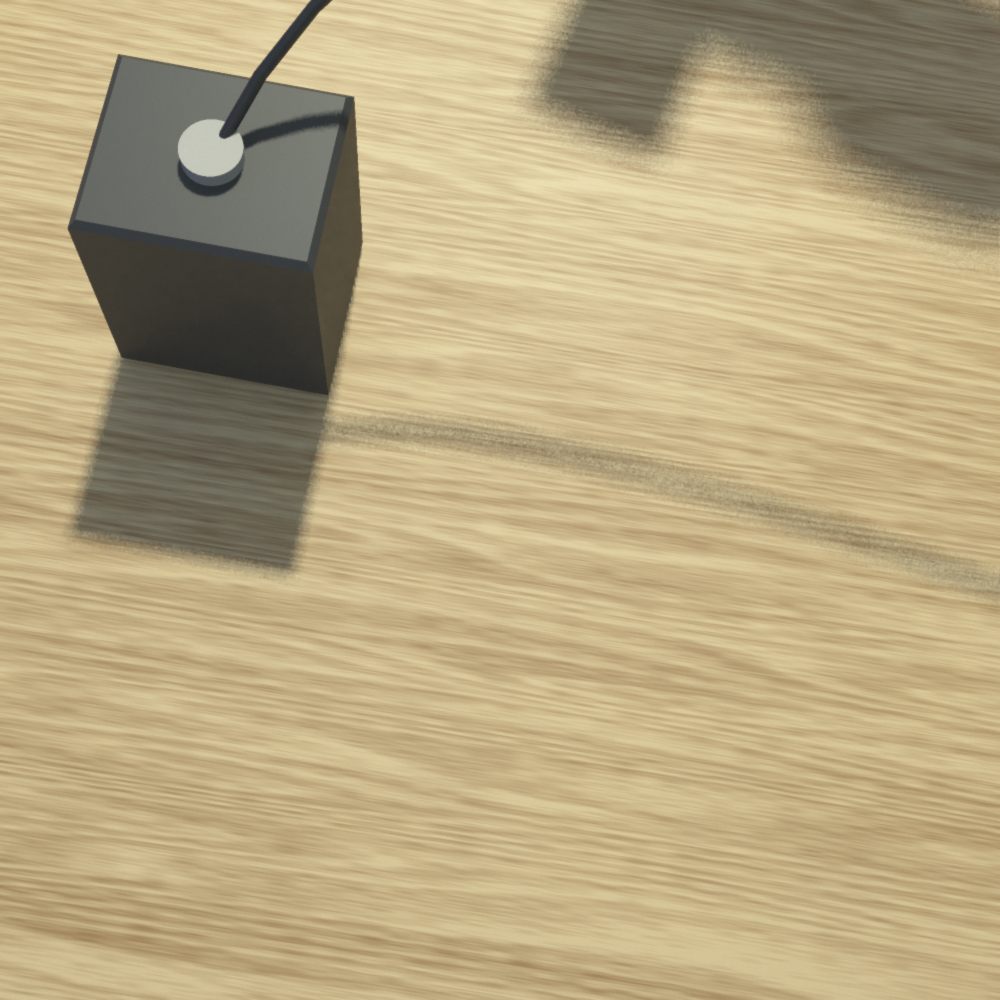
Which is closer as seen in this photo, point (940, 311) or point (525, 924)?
point (525, 924)

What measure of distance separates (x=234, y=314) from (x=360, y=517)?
7.6 cm

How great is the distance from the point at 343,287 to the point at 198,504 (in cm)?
8.0

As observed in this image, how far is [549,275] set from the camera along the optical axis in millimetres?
533

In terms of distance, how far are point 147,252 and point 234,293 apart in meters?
0.03

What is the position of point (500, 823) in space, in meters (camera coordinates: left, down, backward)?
(0.000, 0.094, -0.476)

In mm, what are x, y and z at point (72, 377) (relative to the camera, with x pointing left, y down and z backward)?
(134, -38, -513)

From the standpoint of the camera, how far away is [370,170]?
541mm

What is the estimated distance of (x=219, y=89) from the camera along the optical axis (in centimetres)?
44.5

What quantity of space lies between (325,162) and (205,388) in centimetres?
10.3

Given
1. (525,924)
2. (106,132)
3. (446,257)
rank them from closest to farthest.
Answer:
(106,132), (525,924), (446,257)

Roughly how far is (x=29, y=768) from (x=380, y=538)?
123 mm

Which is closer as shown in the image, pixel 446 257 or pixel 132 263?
pixel 132 263

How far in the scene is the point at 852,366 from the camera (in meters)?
0.53

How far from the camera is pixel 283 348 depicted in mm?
484

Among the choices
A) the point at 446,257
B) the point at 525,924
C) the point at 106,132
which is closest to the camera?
the point at 106,132

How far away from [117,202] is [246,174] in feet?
0.11

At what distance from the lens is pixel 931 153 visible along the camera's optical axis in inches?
21.84

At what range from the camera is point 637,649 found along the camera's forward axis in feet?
1.62

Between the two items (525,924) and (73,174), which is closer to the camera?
(525,924)

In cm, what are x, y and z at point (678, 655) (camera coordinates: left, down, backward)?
(-5.4, 4.7, -49.5)

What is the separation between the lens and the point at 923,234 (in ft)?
1.79

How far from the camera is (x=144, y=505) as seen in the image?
0.50 metres
